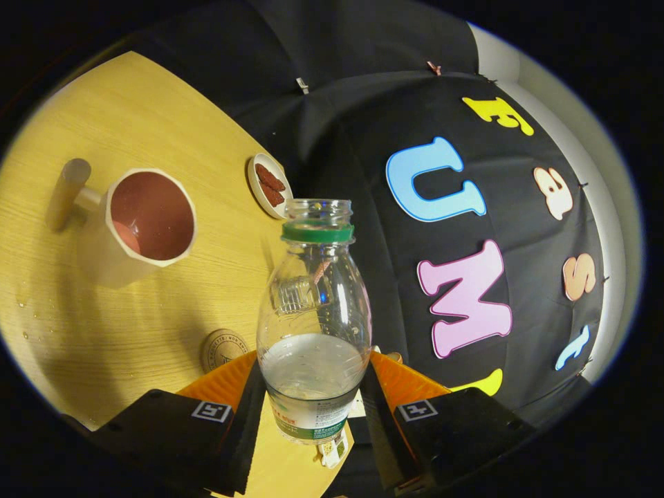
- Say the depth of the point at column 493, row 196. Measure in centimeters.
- 57.7 centimeters.
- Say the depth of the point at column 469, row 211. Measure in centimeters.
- 59.0 centimeters.
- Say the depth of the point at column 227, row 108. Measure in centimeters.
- 72.5 centimeters.
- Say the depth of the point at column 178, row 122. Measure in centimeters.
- 34.4 centimeters.
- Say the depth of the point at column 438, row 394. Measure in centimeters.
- 7.5 centimeters.
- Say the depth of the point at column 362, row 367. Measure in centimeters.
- 10.2 centimeters.
